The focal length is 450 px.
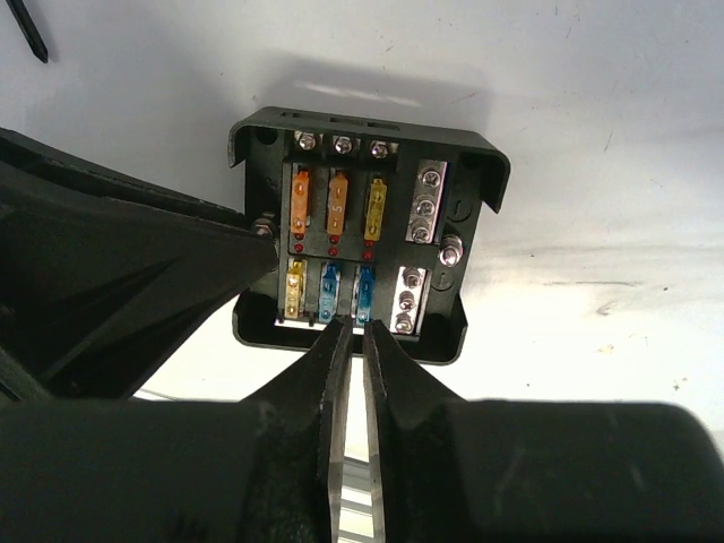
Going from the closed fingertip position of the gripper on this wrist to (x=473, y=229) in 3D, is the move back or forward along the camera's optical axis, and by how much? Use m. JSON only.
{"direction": "forward", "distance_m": 0.022}

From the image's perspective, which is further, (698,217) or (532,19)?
(698,217)

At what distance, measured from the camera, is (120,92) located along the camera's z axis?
0.532 ft

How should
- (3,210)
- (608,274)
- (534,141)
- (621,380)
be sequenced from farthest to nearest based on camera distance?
1. (621,380)
2. (608,274)
3. (534,141)
4. (3,210)

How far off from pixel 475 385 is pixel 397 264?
9.6 centimetres

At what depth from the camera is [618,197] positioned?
177 mm

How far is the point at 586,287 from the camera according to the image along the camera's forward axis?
19.7cm

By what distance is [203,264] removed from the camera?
0.130 m

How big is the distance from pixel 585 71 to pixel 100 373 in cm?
18.3

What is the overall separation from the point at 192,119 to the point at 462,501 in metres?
0.167

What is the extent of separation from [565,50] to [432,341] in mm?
118

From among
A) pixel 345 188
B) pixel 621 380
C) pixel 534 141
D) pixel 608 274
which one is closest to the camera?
pixel 345 188

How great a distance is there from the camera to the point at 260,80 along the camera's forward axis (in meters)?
0.160

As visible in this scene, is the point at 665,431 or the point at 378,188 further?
the point at 378,188

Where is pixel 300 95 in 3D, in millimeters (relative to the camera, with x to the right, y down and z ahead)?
(-24, -65, 162)

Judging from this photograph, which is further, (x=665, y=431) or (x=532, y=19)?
(x=532, y=19)

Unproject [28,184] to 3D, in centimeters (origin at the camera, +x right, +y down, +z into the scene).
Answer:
(-7.1, -1.9, 9.2)

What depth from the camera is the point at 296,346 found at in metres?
0.175

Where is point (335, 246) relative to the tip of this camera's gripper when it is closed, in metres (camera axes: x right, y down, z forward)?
(-0.005, -0.028, 0.013)

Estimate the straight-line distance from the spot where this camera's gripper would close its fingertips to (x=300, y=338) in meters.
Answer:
0.037

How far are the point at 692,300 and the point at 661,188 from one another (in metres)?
0.060

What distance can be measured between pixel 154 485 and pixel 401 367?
0.072 meters

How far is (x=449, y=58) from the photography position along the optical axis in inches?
6.10

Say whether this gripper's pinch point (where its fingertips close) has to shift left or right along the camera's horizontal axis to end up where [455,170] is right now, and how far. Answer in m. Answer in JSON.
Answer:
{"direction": "right", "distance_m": 0.036}

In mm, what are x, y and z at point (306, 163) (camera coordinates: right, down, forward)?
(-20, -37, 148)

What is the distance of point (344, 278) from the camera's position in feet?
0.552

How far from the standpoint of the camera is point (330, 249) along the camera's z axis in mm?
163
